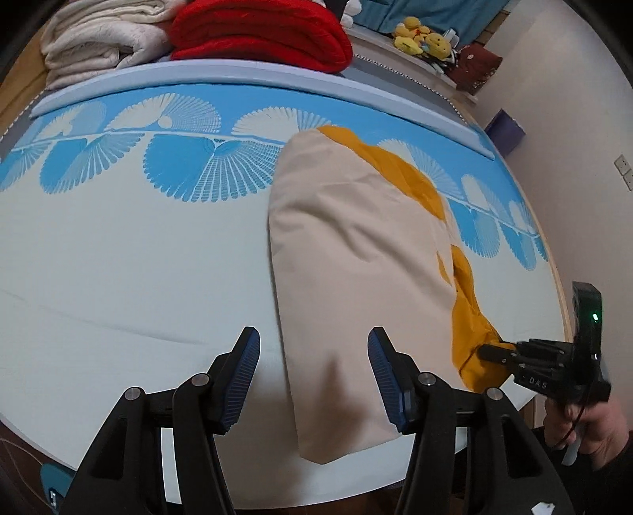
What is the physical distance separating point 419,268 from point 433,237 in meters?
0.06

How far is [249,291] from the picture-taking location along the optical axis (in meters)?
0.28

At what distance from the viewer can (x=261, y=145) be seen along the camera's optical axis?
38.2 cm

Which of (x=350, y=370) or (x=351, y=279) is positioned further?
(x=351, y=279)

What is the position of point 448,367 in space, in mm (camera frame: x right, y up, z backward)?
(155, -115, -232)

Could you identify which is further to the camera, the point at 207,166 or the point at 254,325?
the point at 207,166

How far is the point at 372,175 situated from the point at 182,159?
0.963 feet

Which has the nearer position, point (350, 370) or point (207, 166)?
point (350, 370)

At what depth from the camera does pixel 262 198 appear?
1.104 ft

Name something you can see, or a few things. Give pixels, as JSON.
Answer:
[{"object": "wall", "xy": [573, 118]}, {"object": "red blanket", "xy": [260, 31]}]

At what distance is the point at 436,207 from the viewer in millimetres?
312

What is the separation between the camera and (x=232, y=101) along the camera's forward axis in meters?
0.42

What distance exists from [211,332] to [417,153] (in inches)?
23.81

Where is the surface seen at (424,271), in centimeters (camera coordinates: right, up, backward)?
(12.2, -0.4, -25.0)

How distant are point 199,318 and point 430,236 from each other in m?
0.29

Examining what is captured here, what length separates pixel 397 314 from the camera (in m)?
0.23

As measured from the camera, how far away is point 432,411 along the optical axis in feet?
0.20

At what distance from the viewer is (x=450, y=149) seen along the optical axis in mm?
641
